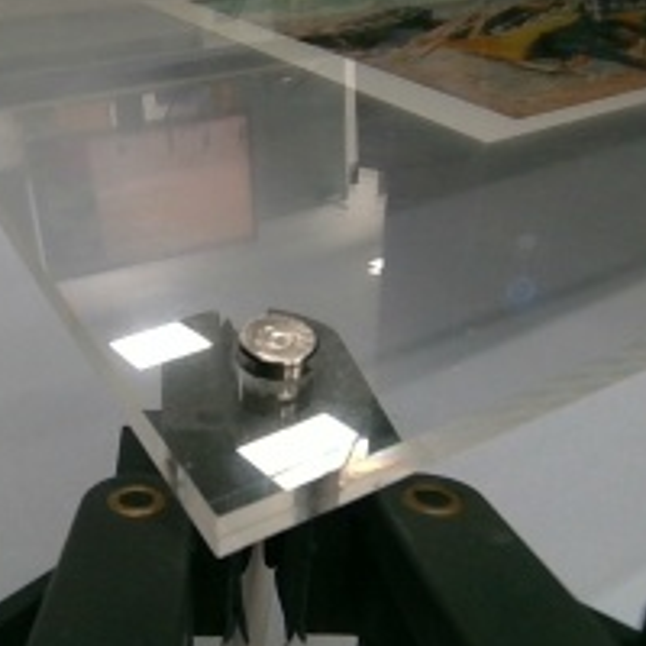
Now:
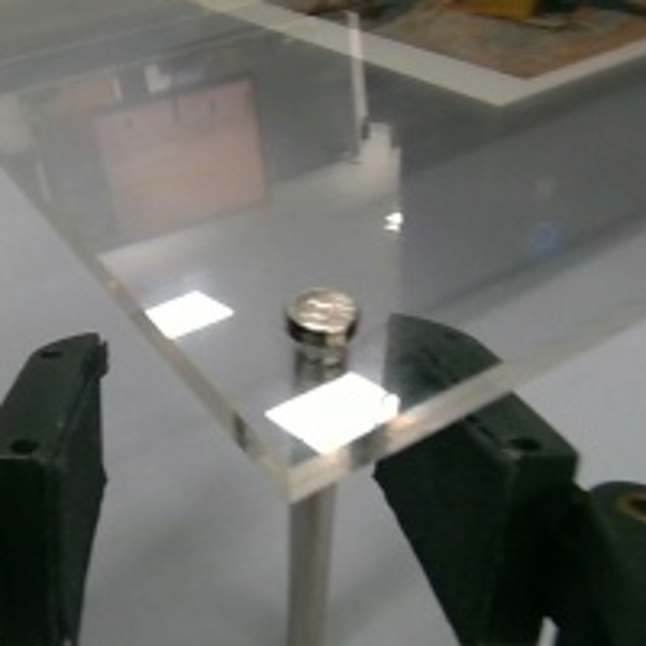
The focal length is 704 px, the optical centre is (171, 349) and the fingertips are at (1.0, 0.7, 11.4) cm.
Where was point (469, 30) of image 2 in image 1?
[462, 68]
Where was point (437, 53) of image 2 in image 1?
[428, 87]
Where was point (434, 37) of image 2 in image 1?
[426, 71]
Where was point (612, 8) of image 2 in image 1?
[607, 58]
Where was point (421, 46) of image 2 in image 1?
[413, 79]
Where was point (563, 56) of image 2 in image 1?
[556, 100]
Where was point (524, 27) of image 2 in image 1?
[518, 69]
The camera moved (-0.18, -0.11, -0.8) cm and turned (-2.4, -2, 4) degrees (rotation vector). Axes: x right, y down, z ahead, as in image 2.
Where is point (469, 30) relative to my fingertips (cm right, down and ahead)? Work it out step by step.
In image 1: (462, 68)
Lens distortion: small
Without the rotation = (462, 68) rotated by (2.4, 2, -4) degrees = (475, 7)
Disparity in y = 7 − 30 = -23 px
Pixels from centre = 7 − 349 = -342 px
Depth = (focal length × move down − pixels from centre × move ahead) ÷ disparity = (704 × (-0.11) − (-342) × (-0.8)) ÷ (-23) = (-77.44 − 273.6) ÷ (-23) = -351.04 ÷ (-23) = 15.3 cm
Right of the camera = (x − centre x) × depth ÷ focal length = (469 − 171) × 15.3 ÷ 704 = 6.5 cm
Down from the camera = (y − centre y) × depth ÷ focal length = (30 − 349) × 15.3 ÷ 704 = -6.9 cm
From the fingertips = (right, down, depth) − fingertips = (6.5, -6.9, 15.3) − (1.0, 0.7, 11.4) = (5.5, -7.6, 3.9) cm
Would closing now pinch that exact spot? no
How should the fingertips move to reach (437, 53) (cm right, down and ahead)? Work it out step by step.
In image 1: (428, 87)
Lens distortion: small
Without the rotation = (428, 87) rotated by (2.4, 2, -4) degrees = (440, 30)
Disparity in y = 30 − 53 = -23 px
Pixels from centre = 30 − 349 = -319 px
Depth = (focal length × move down − pixels from centre × move ahead) ÷ disparity = (704 × (-0.11) − (-319) × (-0.8)) ÷ (-23) = (-77.44 − 255.2) ÷ (-23) = -332.64 ÷ (-23) = 14.5 cm
Right of the camera = (x − centre x) × depth ÷ focal length = (437 − 171) × 14.5 ÷ 704 = 5.5 cm
Down from the camera = (y − centre y) × depth ÷ focal length = (53 − 349) × 14.5 ÷ 704 = -6.1 cm
From the fingertips = (right, down, depth) − fingertips = (5.5, -6.1, 14.5) − (1.0, 0.7, 11.4) = (4.5, -6.8, 3.1) cm
Would closing now pinch that exact spot? no
